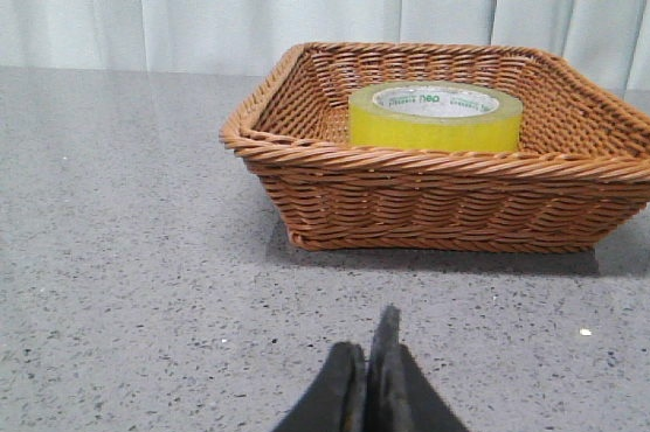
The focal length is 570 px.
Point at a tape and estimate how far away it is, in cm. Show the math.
Pixel: (382, 108)
Opposite edges: (348, 116), (520, 116)
Size in the image = 520 - 348 = 172 px
True size ~ 10.4 cm
Depth = focal length * true size / size in the image = 570 * 10.4 / 172 = 34.5 cm
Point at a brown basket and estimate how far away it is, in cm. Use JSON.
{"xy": [593, 160], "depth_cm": 26.7}
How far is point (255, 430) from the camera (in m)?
0.198
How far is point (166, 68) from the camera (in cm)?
72.5
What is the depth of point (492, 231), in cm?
30.3
